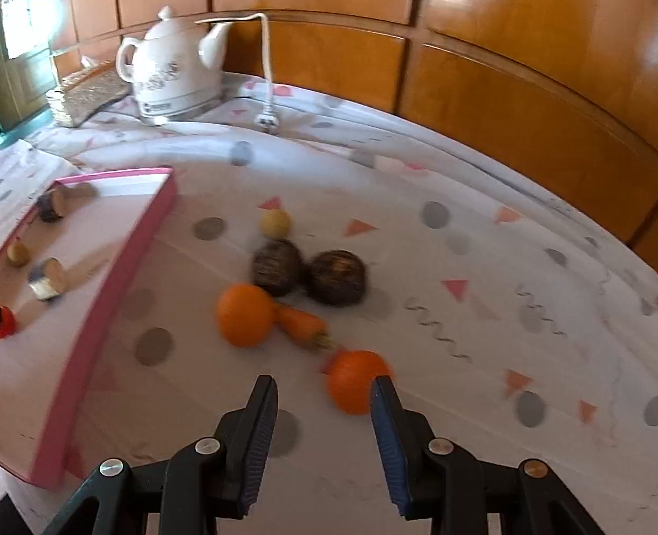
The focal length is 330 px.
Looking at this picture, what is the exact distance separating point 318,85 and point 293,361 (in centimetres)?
42.1

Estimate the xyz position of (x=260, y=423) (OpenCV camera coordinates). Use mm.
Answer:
(-20, 45, 86)

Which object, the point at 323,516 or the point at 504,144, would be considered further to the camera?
the point at 504,144

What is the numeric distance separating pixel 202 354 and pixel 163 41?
1.509 ft

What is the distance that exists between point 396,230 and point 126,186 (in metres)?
0.287

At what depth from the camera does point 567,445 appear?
17.2cm

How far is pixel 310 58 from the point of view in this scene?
42.3 centimetres

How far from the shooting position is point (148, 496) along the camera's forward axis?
0.185 feet

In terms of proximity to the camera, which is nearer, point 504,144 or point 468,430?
point 468,430

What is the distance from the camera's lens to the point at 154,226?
26.4 cm

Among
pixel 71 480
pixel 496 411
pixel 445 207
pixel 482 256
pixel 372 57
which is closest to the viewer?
pixel 71 480

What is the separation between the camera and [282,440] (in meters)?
0.171

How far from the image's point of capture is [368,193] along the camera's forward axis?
32.5 cm

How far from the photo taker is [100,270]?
23.4 cm

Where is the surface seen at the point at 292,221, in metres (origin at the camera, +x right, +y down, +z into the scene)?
(-0.033, -0.042, 0.294)

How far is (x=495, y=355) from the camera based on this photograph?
0.224m

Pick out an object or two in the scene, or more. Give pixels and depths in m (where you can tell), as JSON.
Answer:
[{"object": "small carrot", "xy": [302, 325], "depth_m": 0.205}, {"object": "patterned tablecloth", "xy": [517, 298], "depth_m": 0.263}, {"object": "red tomato", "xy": [5, 322]}, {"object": "tan ball", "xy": [275, 222], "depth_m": 0.266}, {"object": "pink-rimmed tray", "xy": [118, 266], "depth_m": 0.211}]

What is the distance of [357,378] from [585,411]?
0.209 meters
